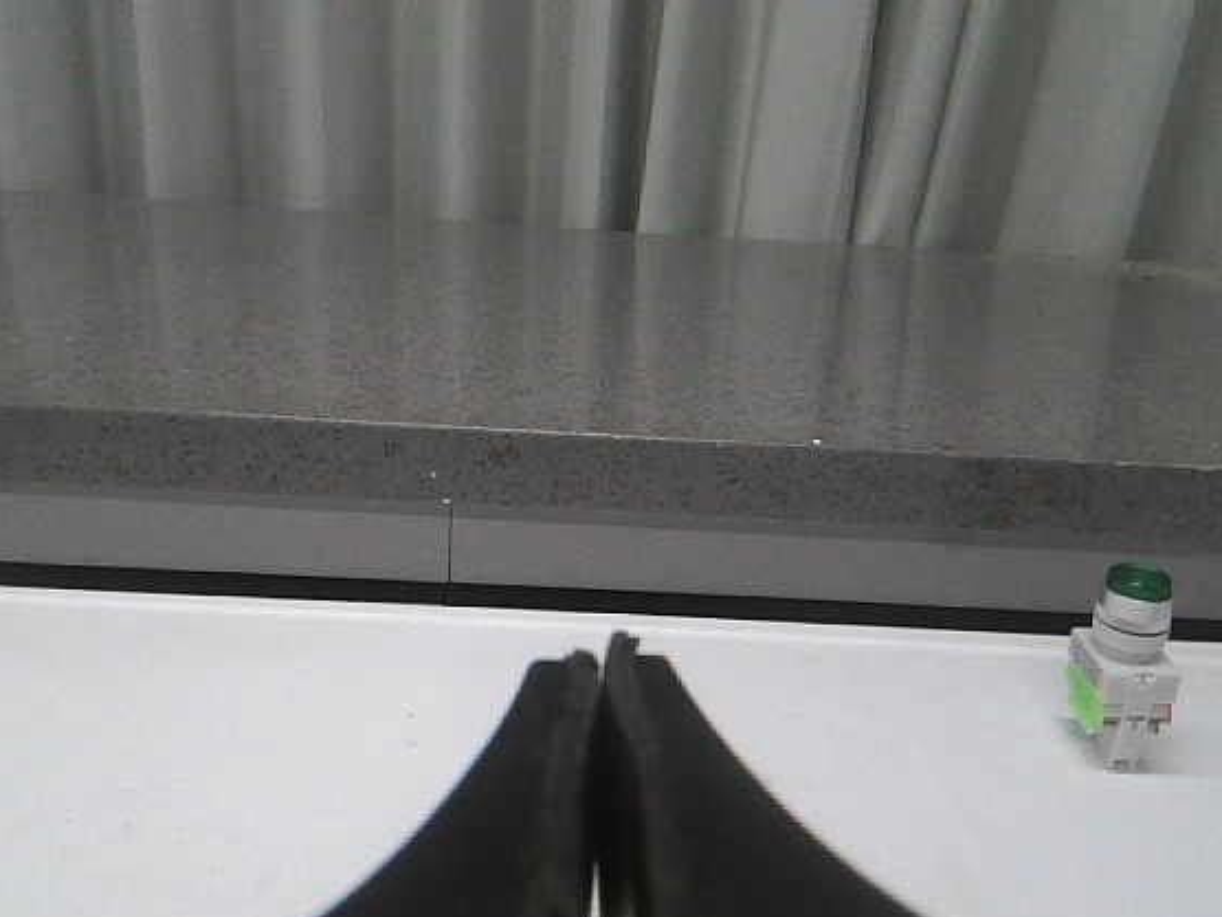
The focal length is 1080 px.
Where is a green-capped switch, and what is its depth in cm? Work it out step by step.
Pixel: (1126, 698)
Edges: (1124, 564), (1124, 768)
Size in the image = 768 - 564 = 204 px
Physical size: about 8.5 cm
Depth = focal length * physical size / size in the image = 1080 * 8.5 / 204 = 45.0 cm
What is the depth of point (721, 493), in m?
0.516
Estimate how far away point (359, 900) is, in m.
0.071
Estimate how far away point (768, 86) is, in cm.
104.7
